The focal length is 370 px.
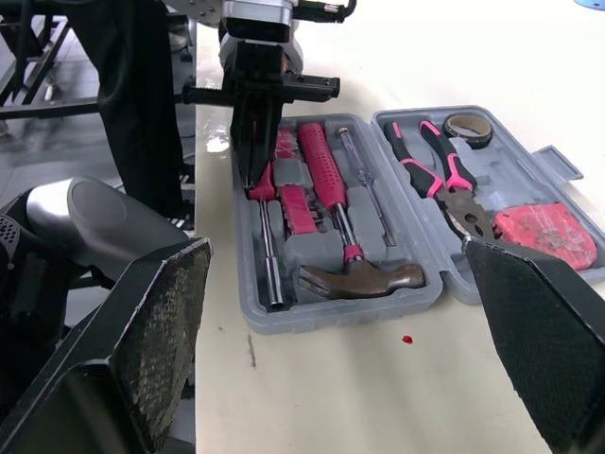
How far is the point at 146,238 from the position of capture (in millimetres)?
386

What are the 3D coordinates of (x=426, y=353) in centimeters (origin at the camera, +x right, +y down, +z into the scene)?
(7.2, 7.2, 20.8)

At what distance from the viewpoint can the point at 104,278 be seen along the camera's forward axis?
1.290 feet

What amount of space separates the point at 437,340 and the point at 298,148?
183 mm

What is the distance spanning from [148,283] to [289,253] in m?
0.170

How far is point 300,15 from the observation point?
0.263 meters

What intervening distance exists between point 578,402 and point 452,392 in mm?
150

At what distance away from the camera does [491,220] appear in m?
0.266

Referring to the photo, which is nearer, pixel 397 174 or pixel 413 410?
pixel 413 410

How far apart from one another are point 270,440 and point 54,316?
0.723 feet

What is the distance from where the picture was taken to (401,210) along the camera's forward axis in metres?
0.259

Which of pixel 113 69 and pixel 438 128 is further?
pixel 113 69

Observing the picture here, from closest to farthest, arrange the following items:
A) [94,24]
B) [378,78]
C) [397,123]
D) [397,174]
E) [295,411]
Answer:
1. [295,411]
2. [397,174]
3. [397,123]
4. [378,78]
5. [94,24]

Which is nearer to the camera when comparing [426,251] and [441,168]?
[426,251]

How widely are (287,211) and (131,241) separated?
201 mm

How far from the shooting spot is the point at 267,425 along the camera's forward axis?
180mm

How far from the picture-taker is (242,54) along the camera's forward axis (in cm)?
24.1

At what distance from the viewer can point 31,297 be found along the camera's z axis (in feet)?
0.890

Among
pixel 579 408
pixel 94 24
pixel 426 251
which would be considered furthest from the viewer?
pixel 94 24

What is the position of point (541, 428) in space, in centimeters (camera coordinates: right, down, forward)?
(4.6, 3.9, 7.0)

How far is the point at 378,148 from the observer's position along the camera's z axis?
0.305m

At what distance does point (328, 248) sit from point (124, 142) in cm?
84.9

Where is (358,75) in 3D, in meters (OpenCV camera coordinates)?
(0.069, -0.181, 0.439)
